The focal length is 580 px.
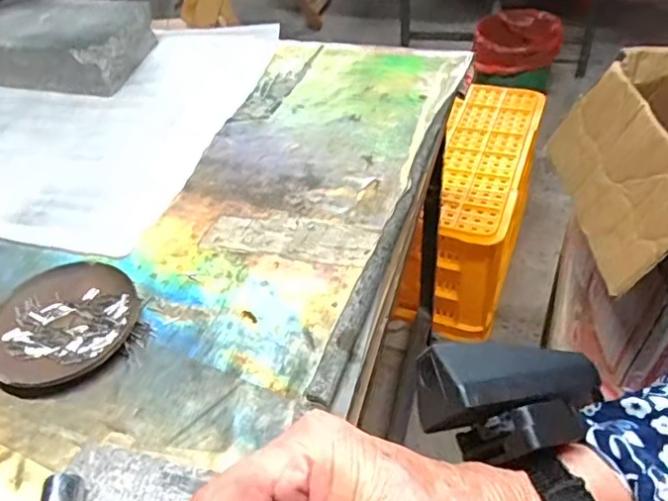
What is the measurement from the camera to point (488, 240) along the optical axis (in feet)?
3.022

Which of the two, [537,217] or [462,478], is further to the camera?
[537,217]

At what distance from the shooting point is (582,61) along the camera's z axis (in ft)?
6.043

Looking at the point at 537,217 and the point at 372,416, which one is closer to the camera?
the point at 372,416

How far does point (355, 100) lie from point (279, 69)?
135 millimetres

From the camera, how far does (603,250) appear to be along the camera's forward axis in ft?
1.643

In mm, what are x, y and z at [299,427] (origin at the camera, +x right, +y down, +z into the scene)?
(-11, 58, 189)

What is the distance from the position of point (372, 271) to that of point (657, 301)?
24.6 centimetres

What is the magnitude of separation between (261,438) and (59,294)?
0.217 metres

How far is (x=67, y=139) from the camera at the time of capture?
646 mm

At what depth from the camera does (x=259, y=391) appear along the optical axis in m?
0.399

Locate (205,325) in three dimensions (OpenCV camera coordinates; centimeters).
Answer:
(-9.9, 5.8, 44.6)

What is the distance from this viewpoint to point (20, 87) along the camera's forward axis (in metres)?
0.768

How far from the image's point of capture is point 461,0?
7.932 feet

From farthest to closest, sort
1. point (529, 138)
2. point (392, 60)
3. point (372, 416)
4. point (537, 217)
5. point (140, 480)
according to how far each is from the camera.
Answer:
point (537, 217), point (529, 138), point (372, 416), point (392, 60), point (140, 480)

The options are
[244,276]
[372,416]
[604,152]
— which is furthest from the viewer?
[372,416]

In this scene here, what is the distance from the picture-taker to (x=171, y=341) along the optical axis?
439 mm

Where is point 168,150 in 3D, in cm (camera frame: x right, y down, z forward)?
(-17.8, -10.7, 63.4)

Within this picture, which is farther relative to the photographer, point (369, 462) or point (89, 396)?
point (89, 396)

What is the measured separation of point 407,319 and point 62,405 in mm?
774

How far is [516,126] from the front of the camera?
3.807 ft

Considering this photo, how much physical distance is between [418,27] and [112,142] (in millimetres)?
1375

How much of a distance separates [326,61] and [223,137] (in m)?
0.196
